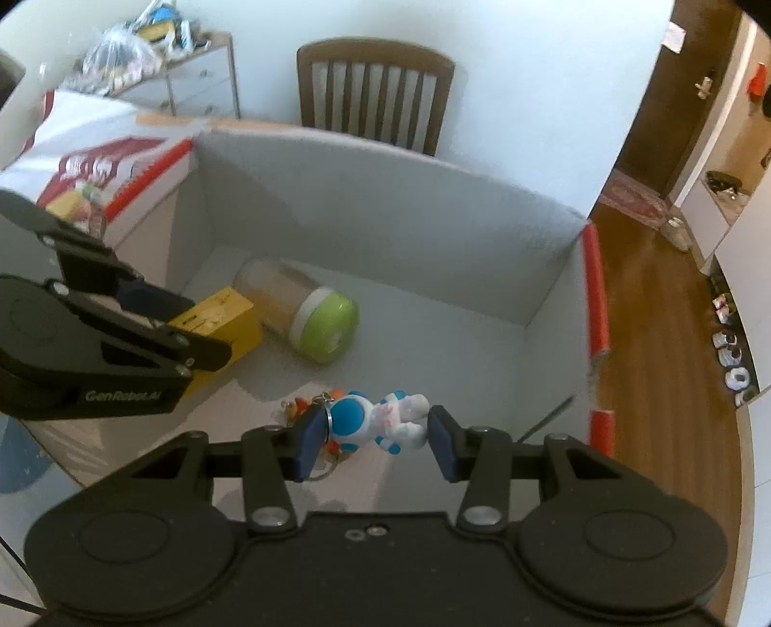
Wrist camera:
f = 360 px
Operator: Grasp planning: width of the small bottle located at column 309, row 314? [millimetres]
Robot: 40 millimetres
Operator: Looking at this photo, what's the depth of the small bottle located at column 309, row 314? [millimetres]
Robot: 202 millimetres
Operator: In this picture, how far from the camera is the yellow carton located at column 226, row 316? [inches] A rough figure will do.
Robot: 7 inches
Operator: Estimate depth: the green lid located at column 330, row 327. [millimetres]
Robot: 204 millimetres
